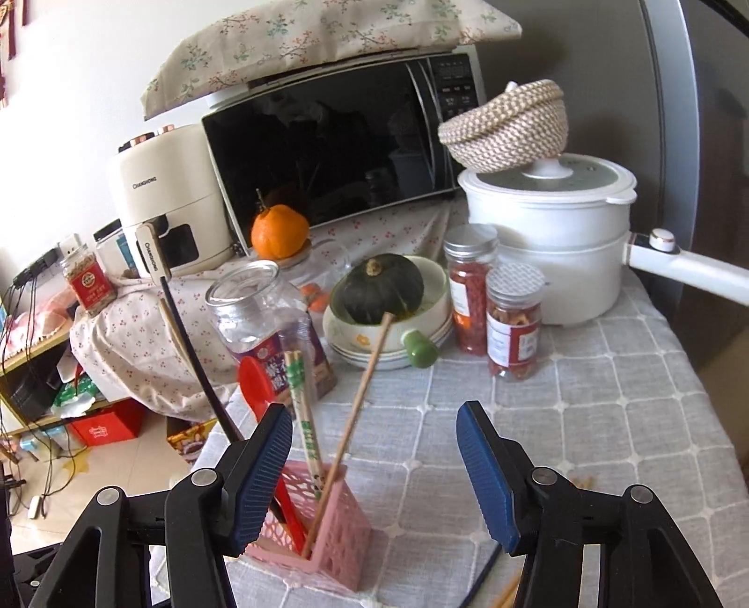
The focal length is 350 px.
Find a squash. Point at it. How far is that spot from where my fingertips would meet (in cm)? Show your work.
Where the fingertips would meet: pixel (379, 409), depth ~ 12.9 cm
Squash: pixel (386, 284), depth ~ 39.5 cm
Forward = object depth - fingertip depth = 39.5 - 12.9 = 26.6 cm
Right of the fingertips ~ 1.0 cm
Down from the fingertips ~ -7.1 cm
Straight-line distance = sqrt(forward**2 + right**2 + down**2) = sqrt(26.6**2 + 1.0**2 + (-7.1)**2) = 27.5 cm
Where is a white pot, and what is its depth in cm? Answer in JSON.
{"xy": [560, 216], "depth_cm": 31.1}
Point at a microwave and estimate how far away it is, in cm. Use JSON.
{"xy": [339, 140], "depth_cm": 49.7}
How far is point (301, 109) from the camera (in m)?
0.455
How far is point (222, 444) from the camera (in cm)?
37.0
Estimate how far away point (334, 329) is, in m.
0.427
